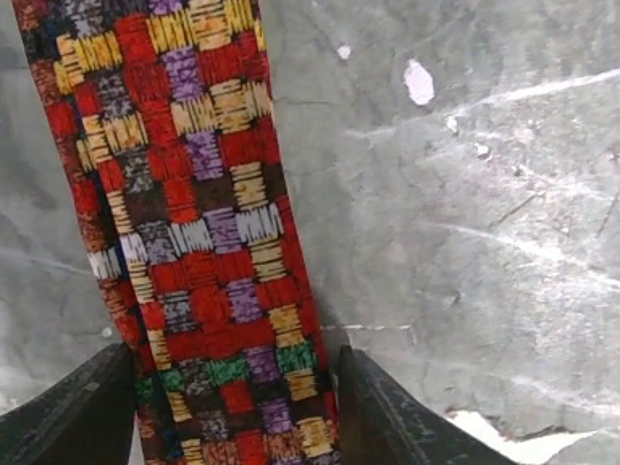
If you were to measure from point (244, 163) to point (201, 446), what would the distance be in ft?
0.201

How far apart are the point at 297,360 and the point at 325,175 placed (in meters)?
0.038

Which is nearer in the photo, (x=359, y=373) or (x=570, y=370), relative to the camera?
(x=359, y=373)

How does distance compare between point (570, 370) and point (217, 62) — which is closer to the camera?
point (217, 62)

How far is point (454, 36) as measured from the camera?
135 mm

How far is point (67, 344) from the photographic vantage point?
0.485 feet

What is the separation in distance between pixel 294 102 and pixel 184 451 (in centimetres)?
7.7

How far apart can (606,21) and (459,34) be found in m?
0.028

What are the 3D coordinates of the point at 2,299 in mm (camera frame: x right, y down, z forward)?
(-66, 14, 144)

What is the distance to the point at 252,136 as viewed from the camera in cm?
13.1

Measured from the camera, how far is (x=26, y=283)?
0.143 metres

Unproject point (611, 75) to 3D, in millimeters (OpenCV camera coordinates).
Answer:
(57, -30, 139)

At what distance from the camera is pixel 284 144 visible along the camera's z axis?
0.139 metres

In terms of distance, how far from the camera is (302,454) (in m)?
0.146

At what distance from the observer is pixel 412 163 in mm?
142

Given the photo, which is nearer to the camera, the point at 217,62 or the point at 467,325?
the point at 217,62

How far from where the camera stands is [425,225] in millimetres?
145

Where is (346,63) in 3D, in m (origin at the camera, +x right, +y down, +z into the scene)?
(0.007, -0.032, 0.135)

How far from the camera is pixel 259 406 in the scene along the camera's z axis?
143 millimetres

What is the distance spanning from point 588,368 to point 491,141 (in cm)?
5.7

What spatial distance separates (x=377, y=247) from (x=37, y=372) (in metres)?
0.079
